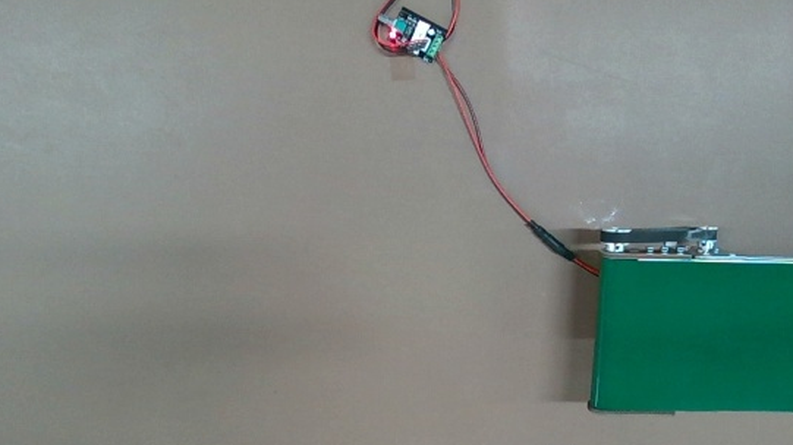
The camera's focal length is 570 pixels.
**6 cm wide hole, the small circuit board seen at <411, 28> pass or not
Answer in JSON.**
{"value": true}

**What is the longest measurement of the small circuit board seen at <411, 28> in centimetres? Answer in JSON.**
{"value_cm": 5.4}

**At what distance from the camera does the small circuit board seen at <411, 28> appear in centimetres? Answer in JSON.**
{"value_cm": 53.9}

